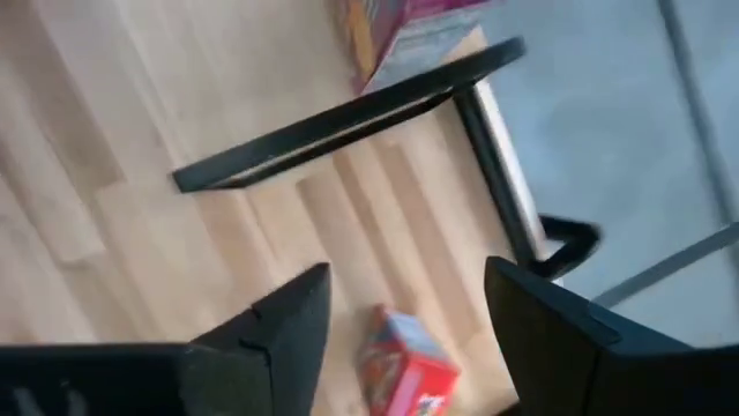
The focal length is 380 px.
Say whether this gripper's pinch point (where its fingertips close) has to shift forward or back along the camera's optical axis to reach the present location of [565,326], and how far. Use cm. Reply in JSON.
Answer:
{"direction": "back", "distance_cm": 4.2}

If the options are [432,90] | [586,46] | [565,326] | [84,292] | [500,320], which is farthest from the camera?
[586,46]

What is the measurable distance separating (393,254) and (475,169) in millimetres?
126

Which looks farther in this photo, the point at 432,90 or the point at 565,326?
the point at 432,90

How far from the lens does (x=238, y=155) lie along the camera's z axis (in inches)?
7.27

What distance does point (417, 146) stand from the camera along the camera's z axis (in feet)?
1.265

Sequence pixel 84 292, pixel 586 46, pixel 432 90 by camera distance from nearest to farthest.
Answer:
pixel 432 90 < pixel 84 292 < pixel 586 46

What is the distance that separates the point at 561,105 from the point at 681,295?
917 millimetres

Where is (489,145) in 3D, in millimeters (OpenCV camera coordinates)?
(115, -65, 385)

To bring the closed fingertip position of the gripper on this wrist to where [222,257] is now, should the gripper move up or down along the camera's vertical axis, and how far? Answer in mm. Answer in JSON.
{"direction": "down", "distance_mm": 28}

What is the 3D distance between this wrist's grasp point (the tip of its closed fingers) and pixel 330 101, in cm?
14.4

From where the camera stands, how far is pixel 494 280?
0.098 metres

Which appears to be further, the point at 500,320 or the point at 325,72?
the point at 325,72

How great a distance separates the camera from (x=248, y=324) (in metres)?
0.067

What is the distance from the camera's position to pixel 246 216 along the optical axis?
0.360 m

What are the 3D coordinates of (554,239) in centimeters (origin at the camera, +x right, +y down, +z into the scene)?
(19.0, 3.4, 39.9)

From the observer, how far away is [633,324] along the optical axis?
6.4cm

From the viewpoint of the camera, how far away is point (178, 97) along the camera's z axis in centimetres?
20.7

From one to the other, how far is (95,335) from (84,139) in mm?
179

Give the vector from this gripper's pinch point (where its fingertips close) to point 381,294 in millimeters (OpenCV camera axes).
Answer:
(-6, 71, 280)

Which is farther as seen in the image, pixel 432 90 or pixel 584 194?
pixel 584 194

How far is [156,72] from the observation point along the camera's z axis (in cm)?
20.4

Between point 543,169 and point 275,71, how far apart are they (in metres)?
1.305

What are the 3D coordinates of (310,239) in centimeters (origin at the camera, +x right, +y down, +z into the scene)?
(-6.7, 3.1, 37.2)

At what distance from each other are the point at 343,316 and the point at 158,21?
11.50 inches

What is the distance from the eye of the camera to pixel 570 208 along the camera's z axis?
4.509ft

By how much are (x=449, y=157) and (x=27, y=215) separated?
394mm
